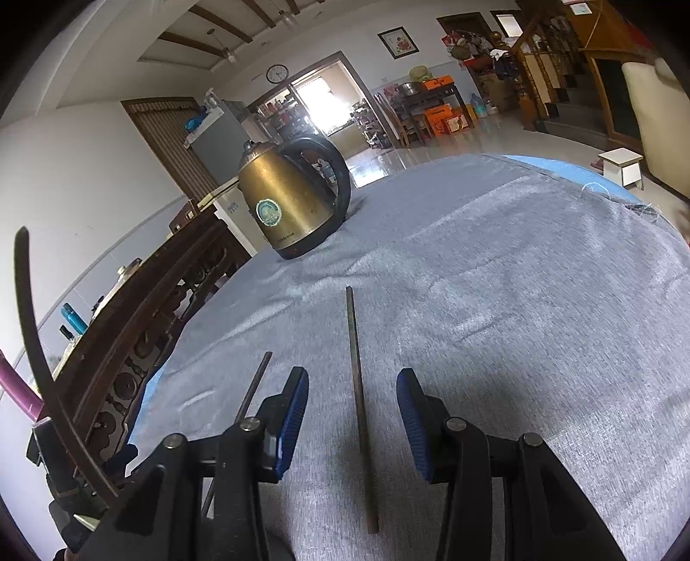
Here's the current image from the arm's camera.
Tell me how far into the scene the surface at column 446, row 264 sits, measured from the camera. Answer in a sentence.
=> The surface at column 446, row 264 appears at a camera distance of 0.24 meters.
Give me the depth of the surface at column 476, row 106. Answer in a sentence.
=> The surface at column 476, row 106 lies at roughly 3.06 meters from the camera.
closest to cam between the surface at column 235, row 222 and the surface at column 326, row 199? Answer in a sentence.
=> For the surface at column 235, row 222 versus the surface at column 326, row 199, closer to the camera is the surface at column 326, row 199.
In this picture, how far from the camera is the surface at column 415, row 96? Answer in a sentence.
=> In this image, the depth of the surface at column 415, row 96 is roughly 2.73 meters.
